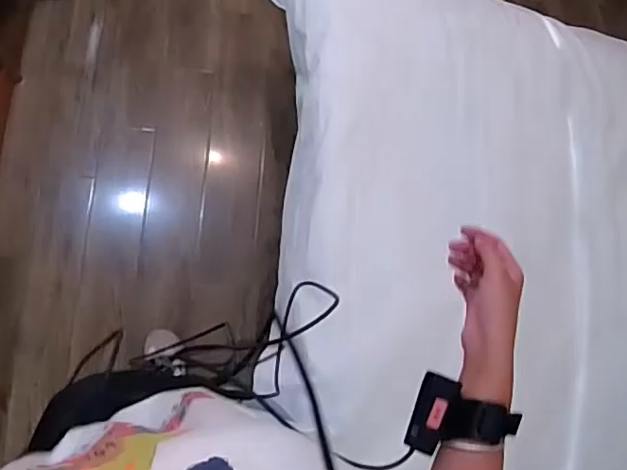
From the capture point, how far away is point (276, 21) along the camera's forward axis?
5.195ft

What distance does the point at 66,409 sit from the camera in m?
0.493

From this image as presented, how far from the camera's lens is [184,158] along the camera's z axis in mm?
1479

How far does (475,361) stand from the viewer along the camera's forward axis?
1.660 ft

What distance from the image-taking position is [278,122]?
61.66 inches

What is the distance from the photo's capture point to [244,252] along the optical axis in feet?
4.851

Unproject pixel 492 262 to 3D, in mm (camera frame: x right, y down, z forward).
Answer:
(177, 24, 544)

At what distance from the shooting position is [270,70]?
1.581 metres

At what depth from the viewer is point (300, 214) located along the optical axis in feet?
3.558

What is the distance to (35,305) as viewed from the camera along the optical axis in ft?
4.340
